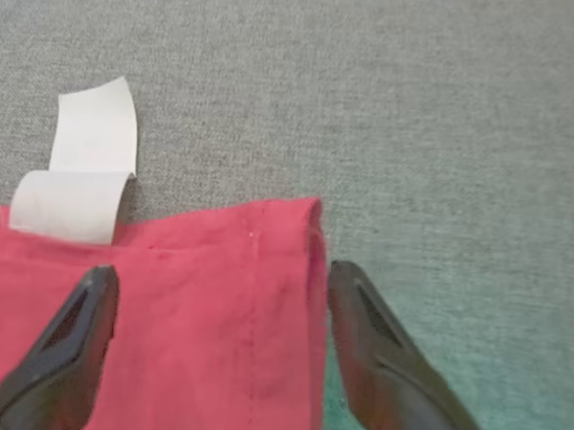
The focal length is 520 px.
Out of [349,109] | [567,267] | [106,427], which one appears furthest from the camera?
[349,109]

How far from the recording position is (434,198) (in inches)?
5.52

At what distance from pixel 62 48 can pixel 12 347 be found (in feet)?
0.344

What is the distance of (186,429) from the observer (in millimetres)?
106

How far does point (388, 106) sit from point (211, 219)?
0.064 metres

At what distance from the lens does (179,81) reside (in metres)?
0.161

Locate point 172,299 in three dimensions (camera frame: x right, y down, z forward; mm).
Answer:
(-27, 20, 119)

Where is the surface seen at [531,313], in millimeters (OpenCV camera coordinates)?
(56, 23, 126)

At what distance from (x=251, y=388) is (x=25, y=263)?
0.065 meters

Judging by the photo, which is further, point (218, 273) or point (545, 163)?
point (545, 163)

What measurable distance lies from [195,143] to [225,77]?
27 mm

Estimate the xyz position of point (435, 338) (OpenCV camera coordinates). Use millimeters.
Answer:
(33, 28, 122)

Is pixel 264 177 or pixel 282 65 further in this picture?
pixel 282 65

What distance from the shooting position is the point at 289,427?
0.339 ft

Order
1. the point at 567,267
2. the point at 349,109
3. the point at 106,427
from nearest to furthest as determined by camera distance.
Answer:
the point at 106,427 → the point at 567,267 → the point at 349,109

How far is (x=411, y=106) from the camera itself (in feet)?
0.511

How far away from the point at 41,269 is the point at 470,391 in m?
0.104

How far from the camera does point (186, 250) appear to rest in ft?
0.409

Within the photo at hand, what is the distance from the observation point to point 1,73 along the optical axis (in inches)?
6.41

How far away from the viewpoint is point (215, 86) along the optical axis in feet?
0.523

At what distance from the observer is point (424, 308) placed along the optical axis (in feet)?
0.411

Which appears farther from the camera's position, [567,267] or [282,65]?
[282,65]

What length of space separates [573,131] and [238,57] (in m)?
0.098
